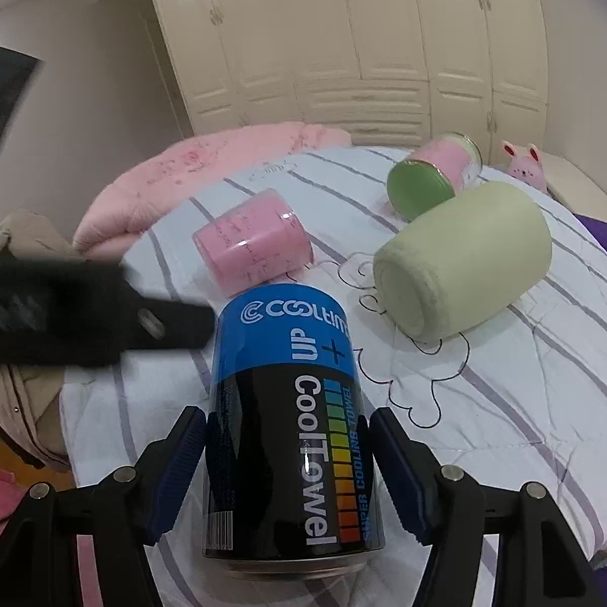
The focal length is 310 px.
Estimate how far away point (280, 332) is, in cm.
11.4
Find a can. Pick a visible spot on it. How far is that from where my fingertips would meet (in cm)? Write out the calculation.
Where the fingertips would meet: pixel (288, 420), depth ≈ 12.9 cm
Can: pixel (293, 505), depth ≈ 8.0 cm
Forward = object depth - fingertip depth = 8.0 - 12.9 = -4.9 cm
Right of the fingertips ≈ 0.1 cm
Down from the fingertips ≈ 1.2 cm
Distance = √(forward² + right² + down²) = √((-4.9)² + 0.1² + 1.2²) = 5.0 cm
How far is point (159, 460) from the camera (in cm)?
7.9
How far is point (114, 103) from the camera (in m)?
1.92
